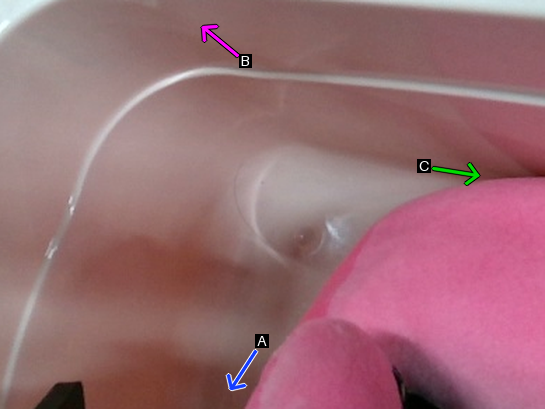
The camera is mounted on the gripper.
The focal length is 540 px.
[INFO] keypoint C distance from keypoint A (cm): 13.8
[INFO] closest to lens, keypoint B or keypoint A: keypoint B
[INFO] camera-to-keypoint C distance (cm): 19.5
